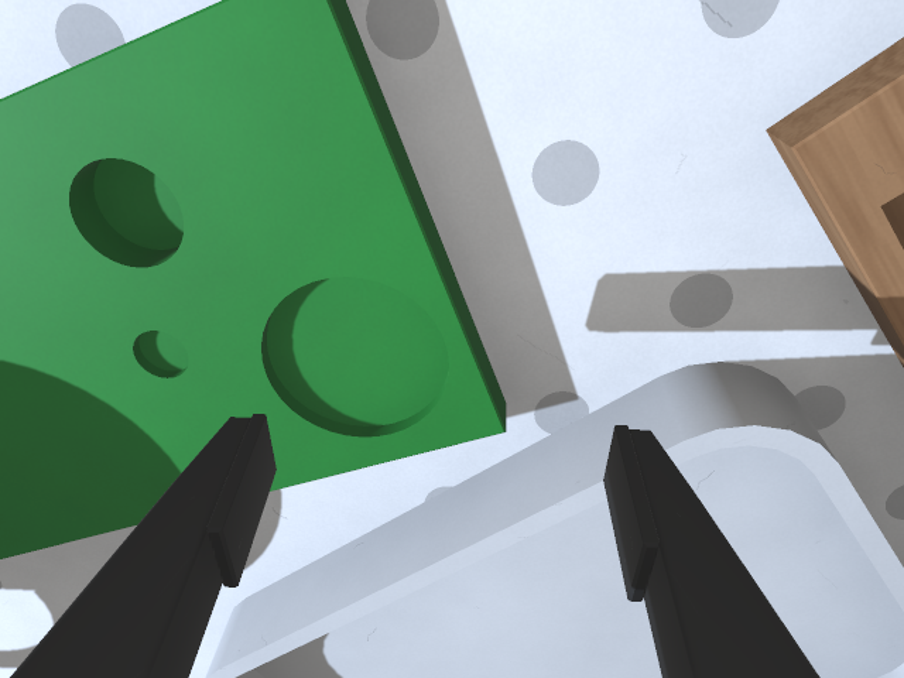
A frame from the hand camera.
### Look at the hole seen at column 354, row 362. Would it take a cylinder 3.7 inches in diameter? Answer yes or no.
no

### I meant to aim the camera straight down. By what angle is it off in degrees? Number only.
31

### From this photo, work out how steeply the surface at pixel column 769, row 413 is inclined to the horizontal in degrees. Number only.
90

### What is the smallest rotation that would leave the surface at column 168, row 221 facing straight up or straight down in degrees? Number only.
0

